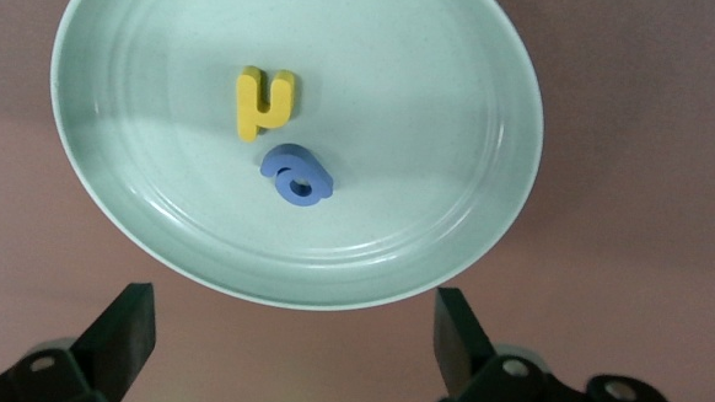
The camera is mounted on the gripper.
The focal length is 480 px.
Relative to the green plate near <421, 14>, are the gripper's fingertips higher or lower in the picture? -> lower
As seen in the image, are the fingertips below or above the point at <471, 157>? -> below
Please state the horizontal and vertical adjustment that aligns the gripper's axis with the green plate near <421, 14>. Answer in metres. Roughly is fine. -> right 0.05 m / up 0.10 m
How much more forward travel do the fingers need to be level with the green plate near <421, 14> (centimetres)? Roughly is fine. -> 2 cm
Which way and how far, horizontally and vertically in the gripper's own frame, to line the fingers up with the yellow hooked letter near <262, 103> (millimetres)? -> left 17 mm / up 70 mm
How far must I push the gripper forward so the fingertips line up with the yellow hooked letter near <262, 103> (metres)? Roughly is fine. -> 0.05 m
